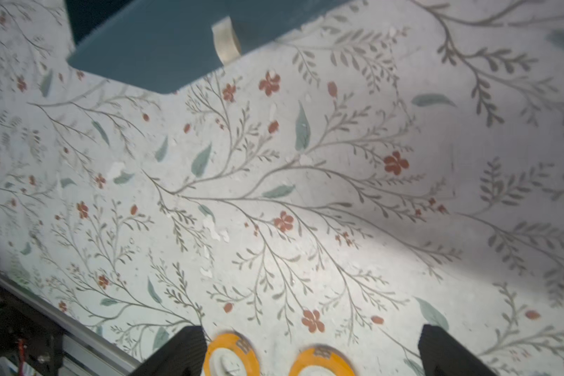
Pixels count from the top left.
Laterally, the yellow tape roll located at column 228, row 343 lies away from the gripper tips by 7.3 centimetres to the left.
The fingertips would draw even with the yellow tape roll located at column 228, row 343 after a forward move of 7.0 centimetres.
In the end effector frame, the vertical misalignment between the approach axis and the yellow tape roll located at column 228, row 343 is 10.2 centimetres down.
